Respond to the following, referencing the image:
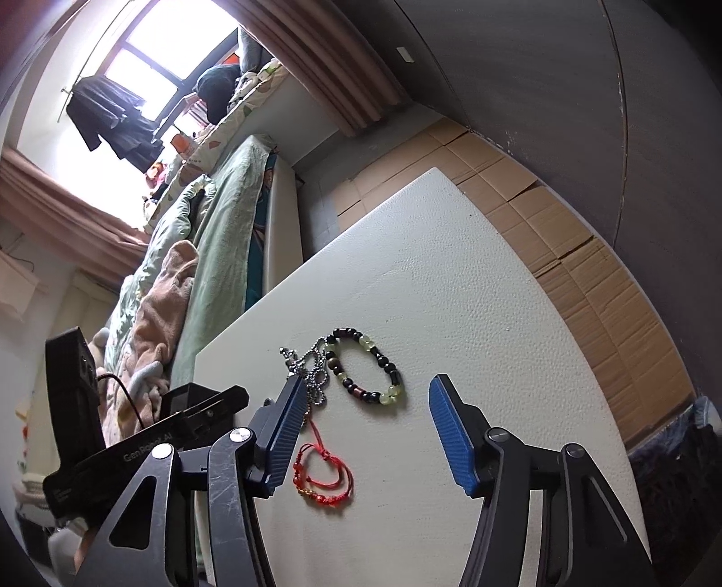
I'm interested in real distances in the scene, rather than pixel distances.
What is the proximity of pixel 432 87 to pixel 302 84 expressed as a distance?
25.41 inches

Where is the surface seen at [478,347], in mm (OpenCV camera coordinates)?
(67, 22, 155)

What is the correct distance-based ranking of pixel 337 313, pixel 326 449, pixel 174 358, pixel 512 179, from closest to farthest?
pixel 326 449 < pixel 337 313 < pixel 174 358 < pixel 512 179

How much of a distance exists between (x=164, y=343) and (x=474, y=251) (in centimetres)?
58.5

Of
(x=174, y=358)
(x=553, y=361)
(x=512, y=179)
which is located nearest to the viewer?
(x=553, y=361)

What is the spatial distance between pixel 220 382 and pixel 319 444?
19.5cm

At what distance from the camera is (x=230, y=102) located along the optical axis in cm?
121.5

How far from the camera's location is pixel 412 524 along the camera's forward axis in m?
0.129

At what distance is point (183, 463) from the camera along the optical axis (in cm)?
6.0

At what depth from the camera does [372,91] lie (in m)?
1.168

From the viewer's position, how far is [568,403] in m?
0.109

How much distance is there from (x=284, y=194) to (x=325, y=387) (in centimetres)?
113.9

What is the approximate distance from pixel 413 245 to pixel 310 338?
4.76 inches

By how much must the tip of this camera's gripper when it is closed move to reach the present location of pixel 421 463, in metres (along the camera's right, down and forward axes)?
(0.032, 0.054, 0.017)

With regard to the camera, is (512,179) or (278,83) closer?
(512,179)

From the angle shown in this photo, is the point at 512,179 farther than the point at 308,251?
No

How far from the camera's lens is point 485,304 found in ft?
0.533

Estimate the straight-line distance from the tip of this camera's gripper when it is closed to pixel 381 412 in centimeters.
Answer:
5.9

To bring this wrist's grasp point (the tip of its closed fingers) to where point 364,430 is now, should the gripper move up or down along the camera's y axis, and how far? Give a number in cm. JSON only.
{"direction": "down", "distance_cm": 4.5}

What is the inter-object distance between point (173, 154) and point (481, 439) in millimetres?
2728

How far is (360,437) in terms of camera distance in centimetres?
17.8

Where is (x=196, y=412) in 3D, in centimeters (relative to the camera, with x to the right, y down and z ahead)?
(-10.9, 6.5, 14.7)

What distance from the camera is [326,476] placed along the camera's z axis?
7.04 inches

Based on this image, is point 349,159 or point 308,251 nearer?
point 308,251

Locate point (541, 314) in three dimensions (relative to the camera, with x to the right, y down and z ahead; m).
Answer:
(0.101, 0.002, 0.137)

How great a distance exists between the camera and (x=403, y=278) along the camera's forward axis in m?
0.212

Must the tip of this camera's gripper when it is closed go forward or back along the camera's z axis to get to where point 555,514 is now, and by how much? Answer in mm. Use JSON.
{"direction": "back", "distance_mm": 87}
